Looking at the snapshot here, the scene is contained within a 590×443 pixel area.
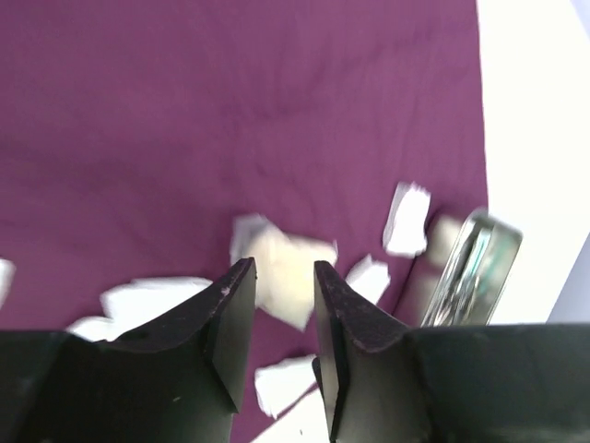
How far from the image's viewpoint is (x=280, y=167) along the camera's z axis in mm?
308

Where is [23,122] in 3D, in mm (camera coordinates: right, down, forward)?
(-162, -62, 211)

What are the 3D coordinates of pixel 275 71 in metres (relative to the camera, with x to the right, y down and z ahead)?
(-0.018, -0.122, 0.283)

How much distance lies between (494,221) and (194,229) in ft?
1.190

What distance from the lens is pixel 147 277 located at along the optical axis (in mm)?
274

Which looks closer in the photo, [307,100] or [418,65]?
[307,100]

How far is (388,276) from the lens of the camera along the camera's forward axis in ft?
1.326

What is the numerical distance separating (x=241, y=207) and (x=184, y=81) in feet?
0.339

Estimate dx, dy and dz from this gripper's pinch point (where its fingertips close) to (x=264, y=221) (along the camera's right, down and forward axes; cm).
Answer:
(-2.3, -2.0, 15.8)

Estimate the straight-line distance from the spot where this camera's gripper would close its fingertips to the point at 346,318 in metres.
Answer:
0.067

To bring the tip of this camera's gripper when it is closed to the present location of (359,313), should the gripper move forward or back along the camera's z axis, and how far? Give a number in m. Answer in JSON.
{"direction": "back", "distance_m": 0.061}

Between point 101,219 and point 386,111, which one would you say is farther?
point 386,111

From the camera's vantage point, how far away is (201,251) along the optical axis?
291 millimetres

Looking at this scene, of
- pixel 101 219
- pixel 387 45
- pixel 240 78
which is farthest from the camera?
pixel 387 45

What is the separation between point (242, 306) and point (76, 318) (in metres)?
0.203

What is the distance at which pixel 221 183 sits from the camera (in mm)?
285

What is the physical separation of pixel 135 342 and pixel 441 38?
406 millimetres

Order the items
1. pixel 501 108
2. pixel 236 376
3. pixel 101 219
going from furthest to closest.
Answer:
1. pixel 501 108
2. pixel 101 219
3. pixel 236 376

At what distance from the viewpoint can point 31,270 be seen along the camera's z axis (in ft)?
0.764

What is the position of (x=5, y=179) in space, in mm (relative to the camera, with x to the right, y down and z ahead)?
(-175, -28, 214)

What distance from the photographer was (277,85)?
0.287 metres

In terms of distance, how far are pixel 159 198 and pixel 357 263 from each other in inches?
8.42

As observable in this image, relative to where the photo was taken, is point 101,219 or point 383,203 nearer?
point 101,219

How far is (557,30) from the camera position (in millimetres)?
466

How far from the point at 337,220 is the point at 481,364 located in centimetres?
32.7

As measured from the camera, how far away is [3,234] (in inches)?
8.65

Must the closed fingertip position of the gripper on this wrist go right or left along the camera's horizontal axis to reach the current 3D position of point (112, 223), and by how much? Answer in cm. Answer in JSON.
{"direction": "left", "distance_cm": 12.4}
